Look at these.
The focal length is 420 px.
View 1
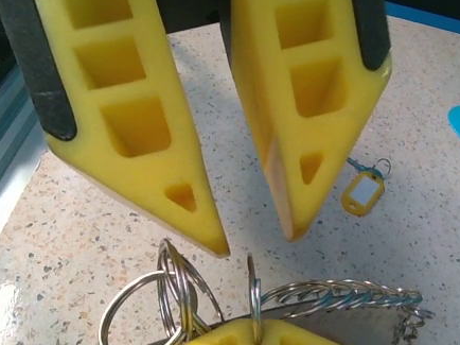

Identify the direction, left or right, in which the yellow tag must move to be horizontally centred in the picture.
left
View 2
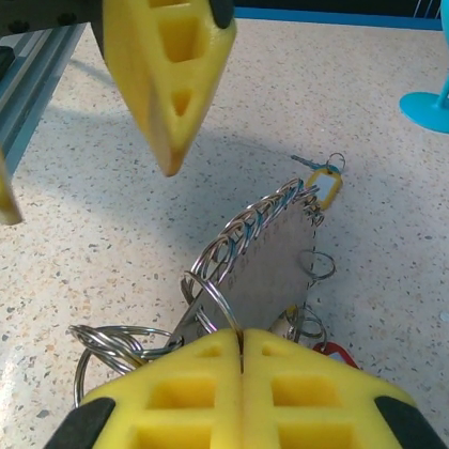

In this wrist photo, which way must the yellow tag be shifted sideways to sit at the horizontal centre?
left
